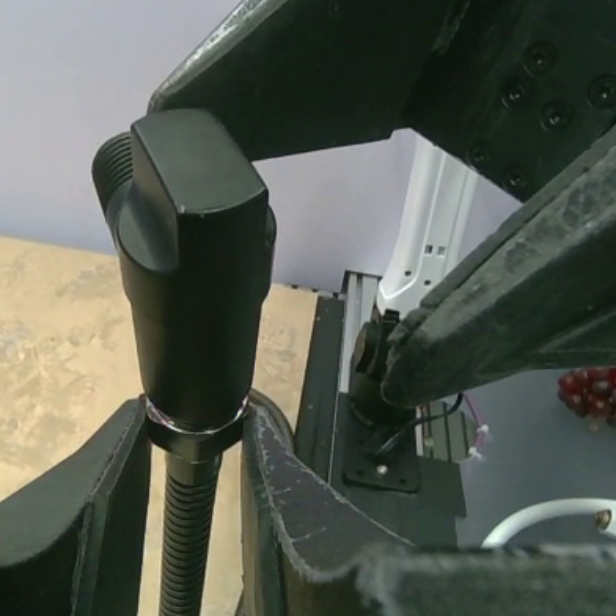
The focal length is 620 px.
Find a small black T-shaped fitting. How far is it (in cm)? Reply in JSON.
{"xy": [181, 194], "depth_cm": 9.2}
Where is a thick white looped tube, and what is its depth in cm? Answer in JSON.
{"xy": [561, 508], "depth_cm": 54.8}
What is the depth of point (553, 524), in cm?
54.3
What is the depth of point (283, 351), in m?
0.742
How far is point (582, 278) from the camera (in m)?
0.077
